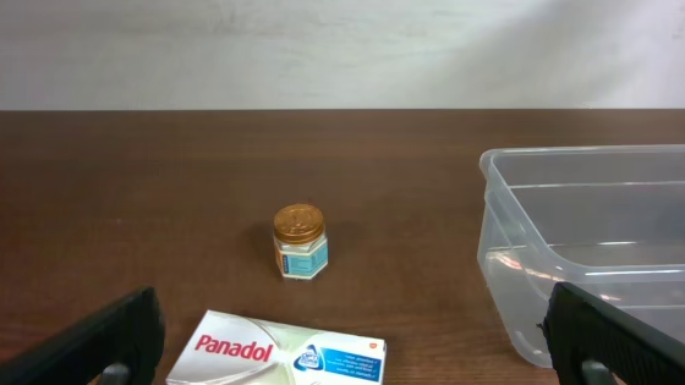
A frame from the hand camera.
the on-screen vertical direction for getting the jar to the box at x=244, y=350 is down
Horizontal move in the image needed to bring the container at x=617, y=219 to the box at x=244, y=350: left.
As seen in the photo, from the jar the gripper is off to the right.
